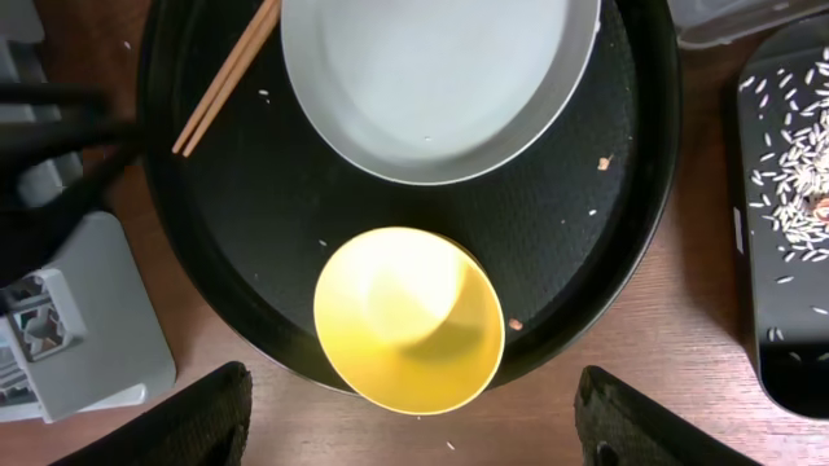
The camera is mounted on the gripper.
* **the yellow bowl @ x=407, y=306 forward offset from the fingertips along the gripper's axis (meters):** 0.176
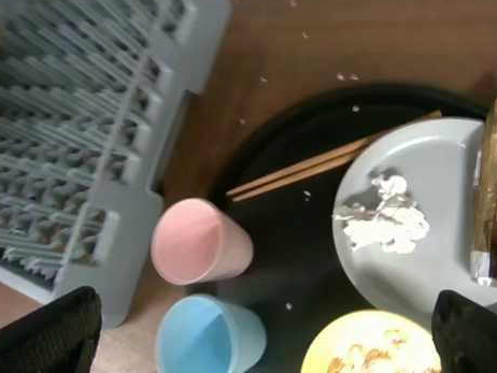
* **the pink cup @ x=201, y=247 forward offset from the fingertips along the gripper's axis (meters):** 0.220
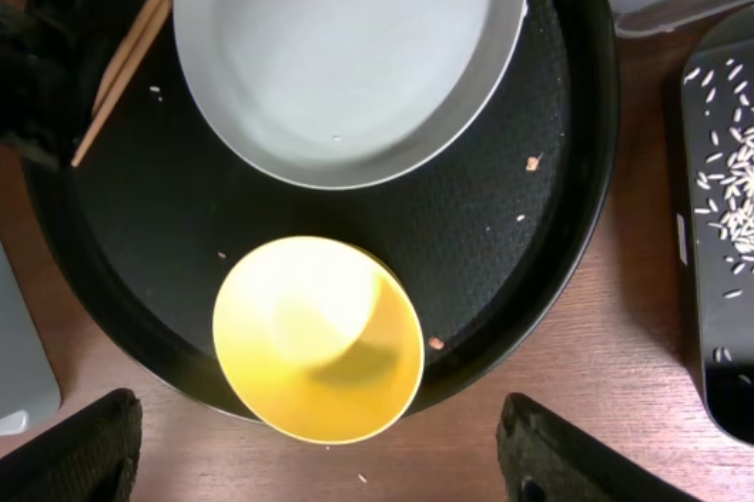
* **the yellow bowl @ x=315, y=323 forward offset from the fingertips along the gripper's axis (meters):** 0.176
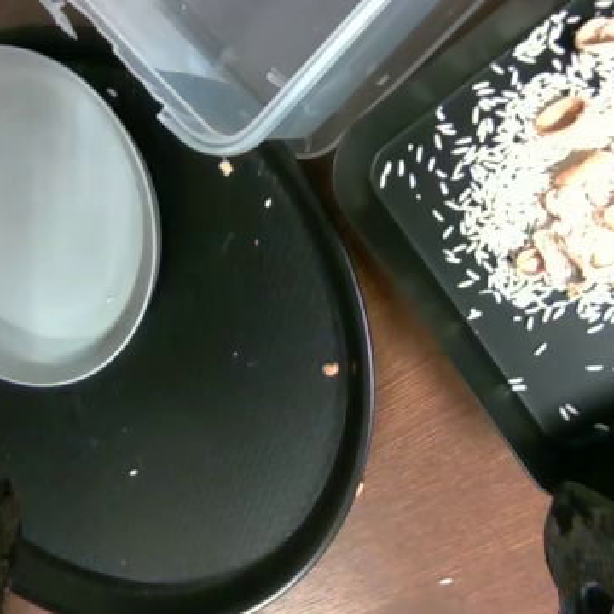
* **the plate @ x=21, y=202 forward offset from the fingertips along the gripper's axis (meters):** 0.243
